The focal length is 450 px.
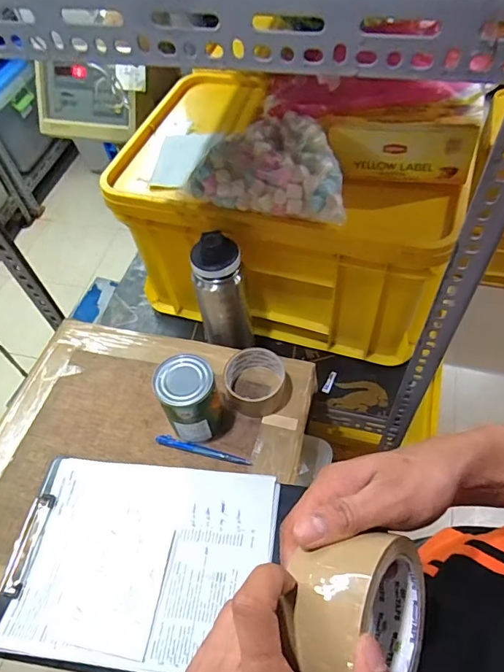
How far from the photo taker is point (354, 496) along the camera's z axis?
0.25 m

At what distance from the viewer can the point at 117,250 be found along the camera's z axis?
2225 mm

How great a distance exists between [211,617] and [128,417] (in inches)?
11.24

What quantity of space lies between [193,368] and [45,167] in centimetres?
244.4

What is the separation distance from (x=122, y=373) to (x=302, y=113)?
0.45 metres

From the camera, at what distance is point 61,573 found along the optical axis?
49.3 centimetres

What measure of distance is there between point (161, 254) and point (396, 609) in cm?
64.3

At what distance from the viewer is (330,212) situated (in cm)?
59.8

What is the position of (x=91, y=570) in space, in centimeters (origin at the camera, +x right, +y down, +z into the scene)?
(-18.3, 26.9, 48.9)

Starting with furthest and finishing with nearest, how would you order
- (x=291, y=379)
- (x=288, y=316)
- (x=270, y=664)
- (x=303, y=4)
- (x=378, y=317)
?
(x=288, y=316) > (x=378, y=317) > (x=291, y=379) > (x=303, y=4) > (x=270, y=664)

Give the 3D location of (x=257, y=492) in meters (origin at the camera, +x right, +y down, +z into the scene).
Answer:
(0.006, 0.197, 0.544)

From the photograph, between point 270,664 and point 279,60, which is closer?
point 270,664

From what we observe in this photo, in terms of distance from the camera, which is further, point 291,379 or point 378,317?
point 378,317

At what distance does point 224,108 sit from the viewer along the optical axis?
0.88 metres

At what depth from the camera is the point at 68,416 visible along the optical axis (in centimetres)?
63.7

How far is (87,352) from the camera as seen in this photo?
0.71 m

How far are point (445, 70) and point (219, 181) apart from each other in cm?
35.0

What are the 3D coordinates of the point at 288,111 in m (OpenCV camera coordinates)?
(0.051, -0.307, 0.664)

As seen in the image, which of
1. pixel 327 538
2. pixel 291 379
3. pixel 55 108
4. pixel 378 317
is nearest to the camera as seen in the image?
pixel 327 538

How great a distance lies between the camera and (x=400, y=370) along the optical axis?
77.6 cm

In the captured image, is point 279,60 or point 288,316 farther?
point 288,316

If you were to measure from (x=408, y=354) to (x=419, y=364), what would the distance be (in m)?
0.20

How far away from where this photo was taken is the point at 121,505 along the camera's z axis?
537 millimetres
